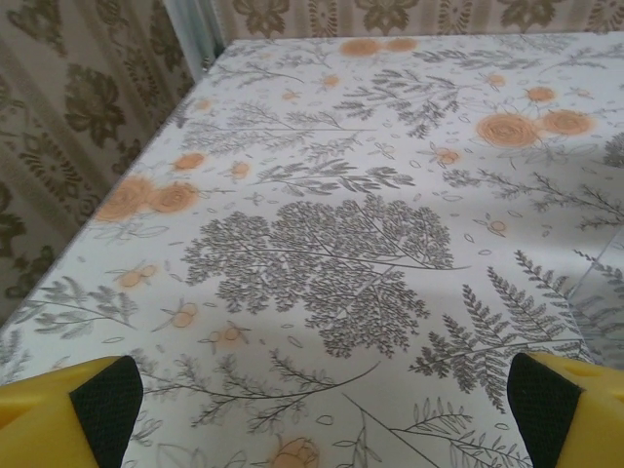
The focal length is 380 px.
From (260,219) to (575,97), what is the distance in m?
0.254

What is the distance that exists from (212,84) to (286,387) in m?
0.303

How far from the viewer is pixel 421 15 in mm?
399

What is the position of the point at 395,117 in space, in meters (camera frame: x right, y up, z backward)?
(0.062, 0.091, -0.296)

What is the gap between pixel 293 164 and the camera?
273mm

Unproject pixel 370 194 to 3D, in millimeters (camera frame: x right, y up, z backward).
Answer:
(35, 26, -245)

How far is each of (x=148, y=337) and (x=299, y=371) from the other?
83 mm

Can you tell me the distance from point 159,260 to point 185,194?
0.058 meters

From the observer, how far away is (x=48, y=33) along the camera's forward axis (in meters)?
0.288

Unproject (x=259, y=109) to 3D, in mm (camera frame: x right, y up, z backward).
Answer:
(-48, 108, -327)

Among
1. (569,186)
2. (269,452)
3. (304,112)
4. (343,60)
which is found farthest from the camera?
(343,60)

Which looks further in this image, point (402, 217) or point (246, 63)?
point (246, 63)

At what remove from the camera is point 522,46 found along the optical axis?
342mm

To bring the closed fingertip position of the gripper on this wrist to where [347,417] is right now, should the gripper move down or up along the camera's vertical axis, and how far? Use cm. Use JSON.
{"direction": "down", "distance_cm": 4.4}

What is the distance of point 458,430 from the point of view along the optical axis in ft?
0.502

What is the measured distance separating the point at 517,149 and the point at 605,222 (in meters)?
0.073

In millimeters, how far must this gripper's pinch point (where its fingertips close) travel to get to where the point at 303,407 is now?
84

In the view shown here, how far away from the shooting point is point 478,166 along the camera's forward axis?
24.9cm

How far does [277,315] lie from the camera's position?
197 mm

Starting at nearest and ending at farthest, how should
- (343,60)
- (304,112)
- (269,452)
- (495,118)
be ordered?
(269,452) → (495,118) → (304,112) → (343,60)

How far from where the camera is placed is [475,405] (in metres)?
0.158

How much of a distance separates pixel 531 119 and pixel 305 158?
0.167 metres

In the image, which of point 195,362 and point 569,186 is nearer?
point 195,362

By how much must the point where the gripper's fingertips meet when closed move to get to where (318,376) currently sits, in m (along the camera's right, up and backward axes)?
(0.000, -0.031, -0.080)

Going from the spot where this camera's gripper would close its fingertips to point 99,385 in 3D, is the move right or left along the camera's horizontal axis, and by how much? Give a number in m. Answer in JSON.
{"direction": "left", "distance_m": 0.047}

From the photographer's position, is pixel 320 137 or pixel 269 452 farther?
pixel 320 137

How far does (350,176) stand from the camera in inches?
10.14
